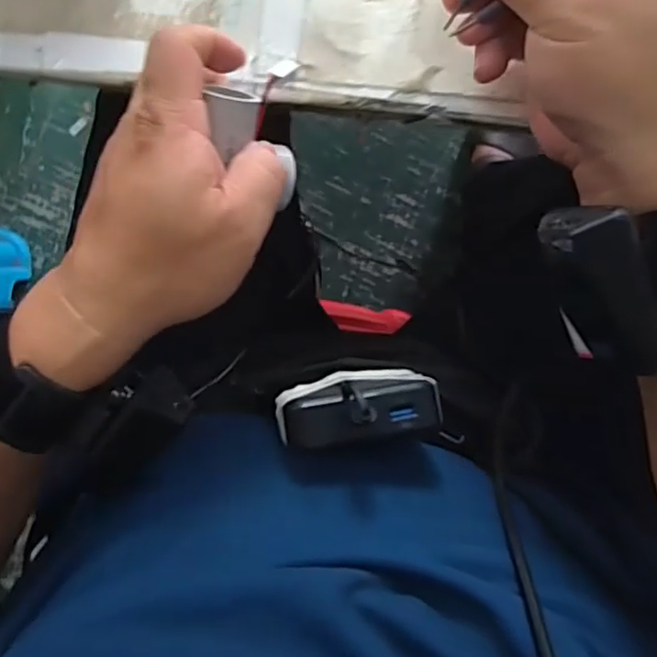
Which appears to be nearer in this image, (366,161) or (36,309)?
(36,309)

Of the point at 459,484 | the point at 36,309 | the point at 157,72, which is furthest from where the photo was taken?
the point at 459,484

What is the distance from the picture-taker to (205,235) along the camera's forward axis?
0.237 meters

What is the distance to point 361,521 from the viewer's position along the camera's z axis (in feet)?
0.950

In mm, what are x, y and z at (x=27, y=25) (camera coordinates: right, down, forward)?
(-176, -176, 309)

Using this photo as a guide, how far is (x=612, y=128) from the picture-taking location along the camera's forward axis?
24.6 cm

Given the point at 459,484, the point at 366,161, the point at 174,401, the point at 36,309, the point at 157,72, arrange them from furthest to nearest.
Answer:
the point at 366,161, the point at 459,484, the point at 174,401, the point at 36,309, the point at 157,72

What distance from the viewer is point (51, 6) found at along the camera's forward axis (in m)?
0.307

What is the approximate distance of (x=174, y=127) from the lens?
0.235 m

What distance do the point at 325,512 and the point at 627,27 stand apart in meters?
0.232

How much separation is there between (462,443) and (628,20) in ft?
0.773

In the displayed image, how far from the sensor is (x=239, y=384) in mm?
382

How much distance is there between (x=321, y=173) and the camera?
41.31 inches

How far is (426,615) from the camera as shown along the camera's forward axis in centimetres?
26.2

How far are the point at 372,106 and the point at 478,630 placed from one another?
23.9 cm

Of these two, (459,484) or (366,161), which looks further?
(366,161)

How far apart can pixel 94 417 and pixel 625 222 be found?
0.238m

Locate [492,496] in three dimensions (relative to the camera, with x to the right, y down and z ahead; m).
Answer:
(0.073, 0.074, 0.319)

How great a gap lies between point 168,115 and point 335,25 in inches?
5.14

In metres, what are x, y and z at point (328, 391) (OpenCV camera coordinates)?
(-0.002, 0.027, 0.297)

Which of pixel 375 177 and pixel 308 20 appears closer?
pixel 308 20

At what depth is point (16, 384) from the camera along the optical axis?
0.813 feet

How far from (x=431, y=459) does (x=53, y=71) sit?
0.296 m
